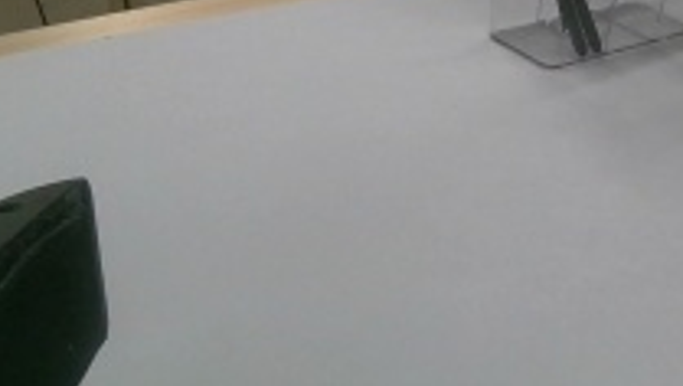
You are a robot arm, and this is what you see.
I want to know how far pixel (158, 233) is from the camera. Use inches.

Around 10.9 in

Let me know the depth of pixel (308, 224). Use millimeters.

Around 281 mm

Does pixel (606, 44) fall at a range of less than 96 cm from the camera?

Yes

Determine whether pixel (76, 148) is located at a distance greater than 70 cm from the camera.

No

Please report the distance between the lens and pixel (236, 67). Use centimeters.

Around 39.6 cm

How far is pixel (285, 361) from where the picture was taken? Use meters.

Around 0.225 m

